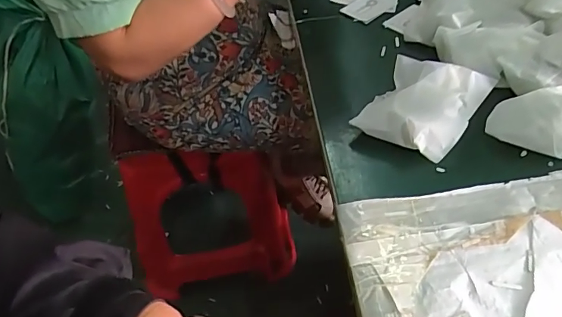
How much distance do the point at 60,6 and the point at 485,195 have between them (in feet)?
1.55

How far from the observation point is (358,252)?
0.35 m

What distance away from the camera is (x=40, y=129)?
1.09 meters

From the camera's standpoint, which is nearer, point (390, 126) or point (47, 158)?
point (390, 126)

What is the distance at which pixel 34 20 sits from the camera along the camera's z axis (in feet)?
3.33

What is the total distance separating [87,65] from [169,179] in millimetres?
449

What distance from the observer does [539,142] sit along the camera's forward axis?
392 millimetres

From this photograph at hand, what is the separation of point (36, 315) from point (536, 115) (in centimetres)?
41.3

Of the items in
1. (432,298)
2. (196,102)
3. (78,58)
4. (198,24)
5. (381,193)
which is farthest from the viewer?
(78,58)

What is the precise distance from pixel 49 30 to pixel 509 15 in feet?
3.10

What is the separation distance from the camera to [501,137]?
411 millimetres

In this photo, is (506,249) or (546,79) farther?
(546,79)

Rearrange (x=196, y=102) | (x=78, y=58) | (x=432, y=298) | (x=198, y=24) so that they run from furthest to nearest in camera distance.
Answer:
(x=78, y=58), (x=196, y=102), (x=198, y=24), (x=432, y=298)

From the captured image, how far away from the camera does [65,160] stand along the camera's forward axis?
1169mm

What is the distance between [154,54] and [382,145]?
0.30m

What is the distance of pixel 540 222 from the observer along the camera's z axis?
0.36 m

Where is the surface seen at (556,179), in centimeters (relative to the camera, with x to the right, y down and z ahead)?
(23.5, 1.7, 38.8)

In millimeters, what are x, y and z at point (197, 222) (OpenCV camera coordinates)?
(-253, 194, 1376)

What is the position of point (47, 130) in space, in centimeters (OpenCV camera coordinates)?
(-56.2, -6.7, 109.4)

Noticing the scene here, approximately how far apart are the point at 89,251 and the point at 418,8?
486 millimetres

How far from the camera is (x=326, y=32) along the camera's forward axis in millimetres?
613

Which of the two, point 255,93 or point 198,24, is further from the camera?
point 255,93

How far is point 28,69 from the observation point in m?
0.97
